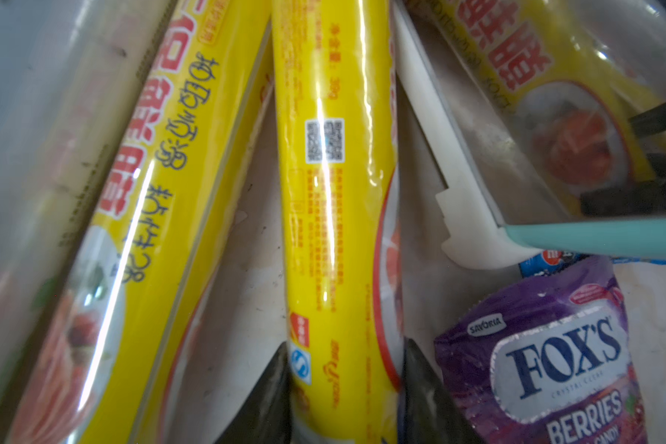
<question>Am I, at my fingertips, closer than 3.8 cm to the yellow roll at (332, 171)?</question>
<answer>No.</answer>
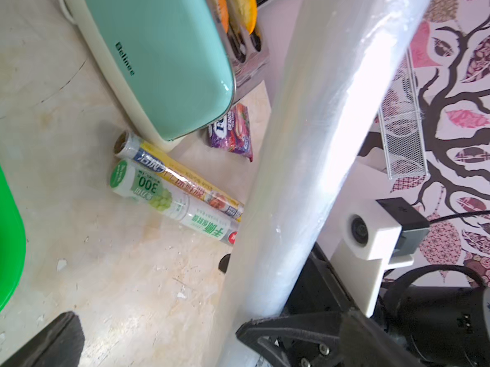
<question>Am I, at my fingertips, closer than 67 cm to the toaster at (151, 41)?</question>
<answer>Yes.</answer>
